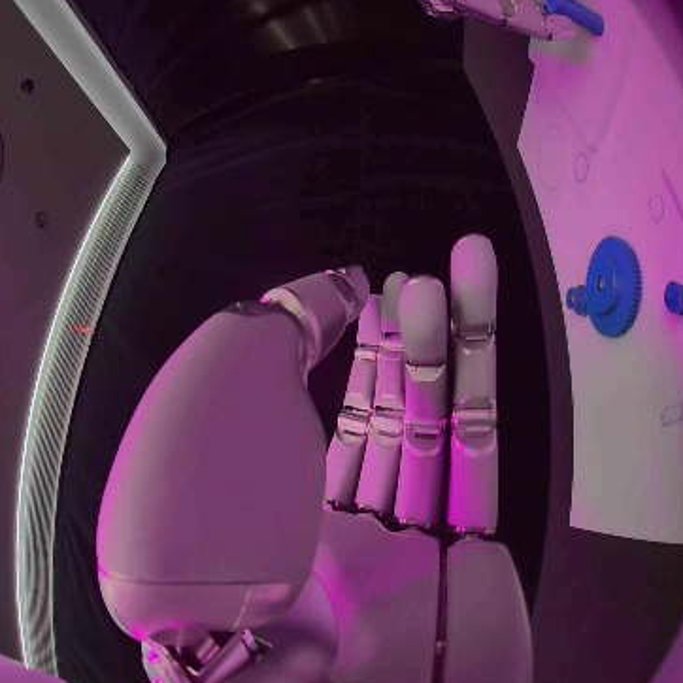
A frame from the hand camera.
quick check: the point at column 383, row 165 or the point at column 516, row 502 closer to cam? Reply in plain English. It's the point at column 516, row 502.
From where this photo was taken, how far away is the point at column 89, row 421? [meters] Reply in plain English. I'd say 0.758 m.
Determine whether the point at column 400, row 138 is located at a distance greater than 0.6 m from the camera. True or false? True
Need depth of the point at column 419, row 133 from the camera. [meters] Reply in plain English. Roughly 0.796 m.
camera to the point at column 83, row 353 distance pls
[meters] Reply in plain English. It's about 0.831 m away.
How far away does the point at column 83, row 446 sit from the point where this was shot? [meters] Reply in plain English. That's 0.728 m.
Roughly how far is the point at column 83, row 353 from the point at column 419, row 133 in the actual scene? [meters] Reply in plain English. Around 1.653 m, point to point.
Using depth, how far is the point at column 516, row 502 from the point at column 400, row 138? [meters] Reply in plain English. They're about 0.926 m apart.
